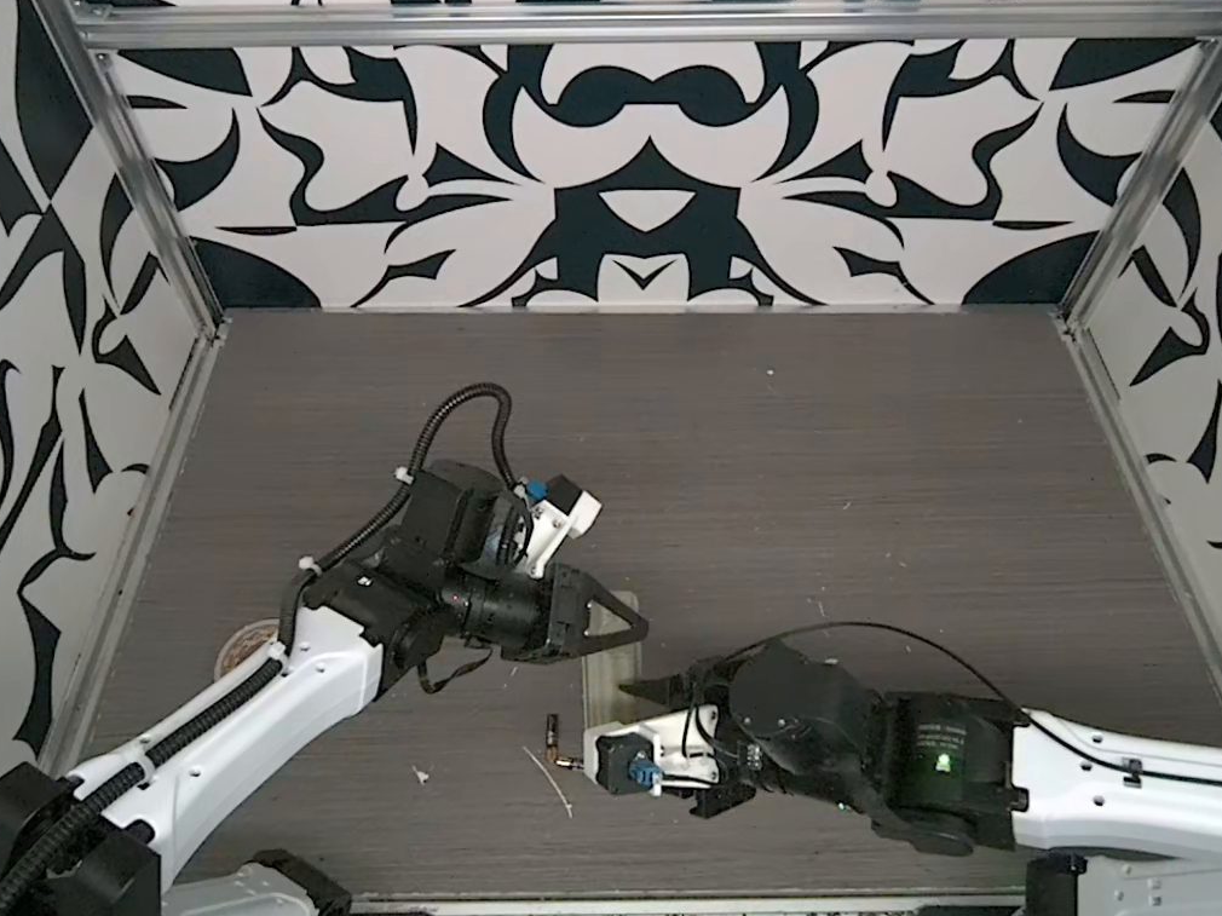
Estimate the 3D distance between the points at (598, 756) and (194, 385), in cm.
87.3
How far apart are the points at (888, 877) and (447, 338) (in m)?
0.80
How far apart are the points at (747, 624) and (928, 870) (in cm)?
26.9
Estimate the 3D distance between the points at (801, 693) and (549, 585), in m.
0.24
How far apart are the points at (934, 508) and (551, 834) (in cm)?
54.9
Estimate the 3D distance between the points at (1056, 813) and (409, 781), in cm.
57.4
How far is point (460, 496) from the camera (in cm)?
63.9
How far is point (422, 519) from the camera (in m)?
0.65
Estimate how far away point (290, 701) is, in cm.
52.0
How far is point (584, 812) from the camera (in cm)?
83.6
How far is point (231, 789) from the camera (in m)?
0.49
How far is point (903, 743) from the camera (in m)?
0.55
